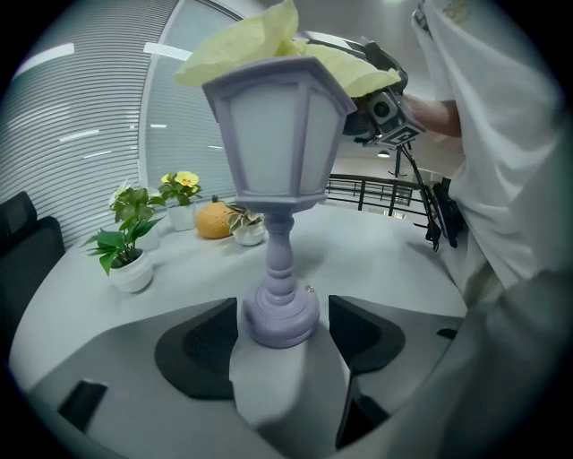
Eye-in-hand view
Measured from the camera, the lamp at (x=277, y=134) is two inches away.
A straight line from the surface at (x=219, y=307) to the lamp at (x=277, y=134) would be four inches long.
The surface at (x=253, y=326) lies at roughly four inches from the camera.
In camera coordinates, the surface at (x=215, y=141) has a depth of twenty-eight inches.
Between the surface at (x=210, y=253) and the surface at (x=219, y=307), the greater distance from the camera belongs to the surface at (x=210, y=253).
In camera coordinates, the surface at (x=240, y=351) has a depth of three inches.
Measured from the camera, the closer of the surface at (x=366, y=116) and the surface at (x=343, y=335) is the surface at (x=343, y=335).
